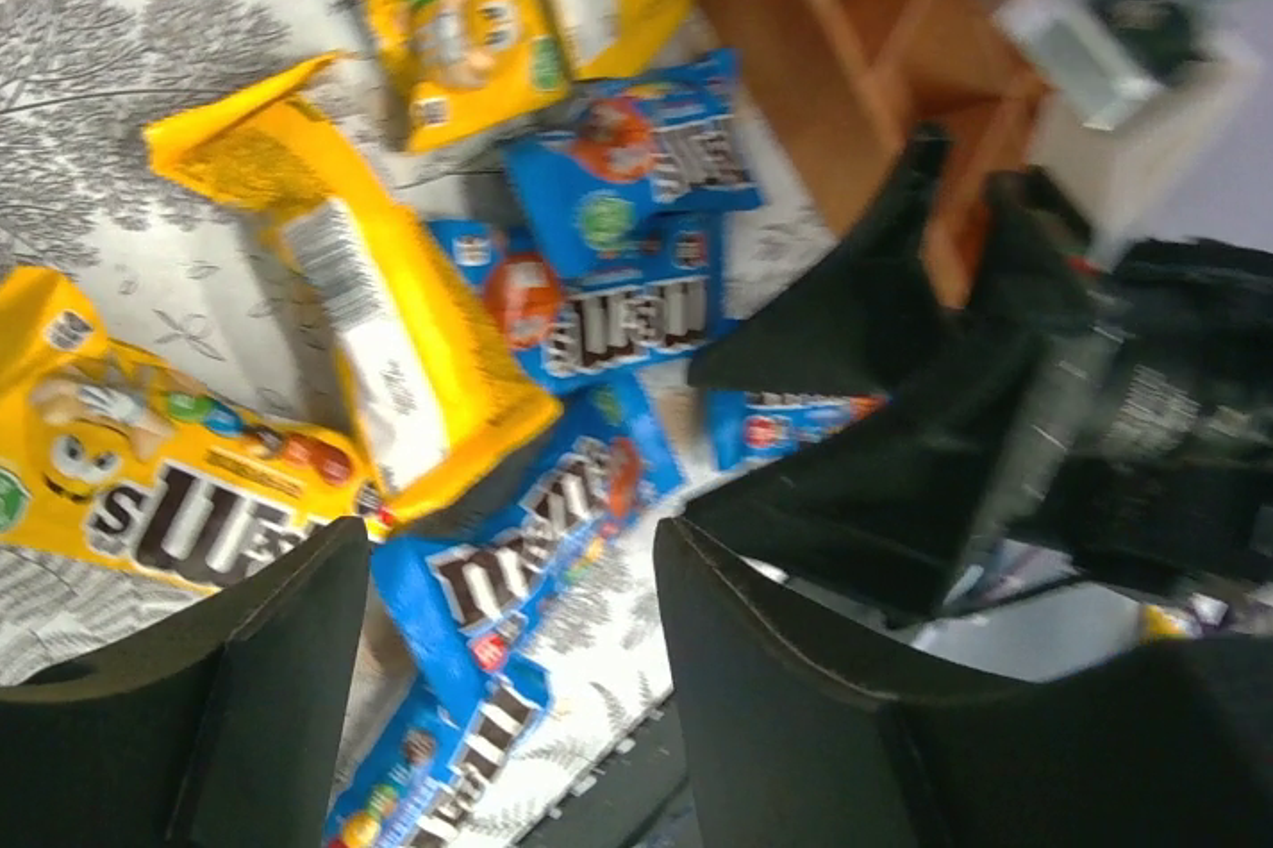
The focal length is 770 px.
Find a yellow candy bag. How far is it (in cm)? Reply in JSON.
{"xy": [450, 406], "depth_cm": 22.0}
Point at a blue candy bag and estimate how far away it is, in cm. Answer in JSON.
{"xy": [645, 159], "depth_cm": 23.9}
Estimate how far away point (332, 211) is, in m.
0.189
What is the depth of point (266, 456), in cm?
19.5
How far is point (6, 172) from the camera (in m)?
0.180
